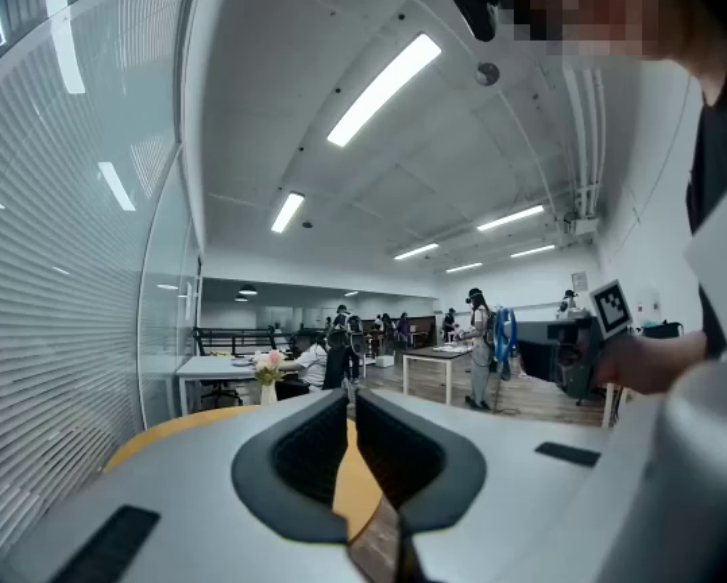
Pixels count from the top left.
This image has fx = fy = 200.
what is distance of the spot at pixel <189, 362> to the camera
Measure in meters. The depth is 1.785 m.
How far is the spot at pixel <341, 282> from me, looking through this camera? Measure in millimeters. Close to 5244 mm.
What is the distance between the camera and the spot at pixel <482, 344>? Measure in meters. It's roughly 2.925 m from the lens.
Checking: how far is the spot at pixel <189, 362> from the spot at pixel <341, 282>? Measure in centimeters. That's roughly 388.4 cm.
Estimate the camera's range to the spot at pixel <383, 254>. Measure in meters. Estimated at 6.219 m.
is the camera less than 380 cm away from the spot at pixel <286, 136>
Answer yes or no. Yes
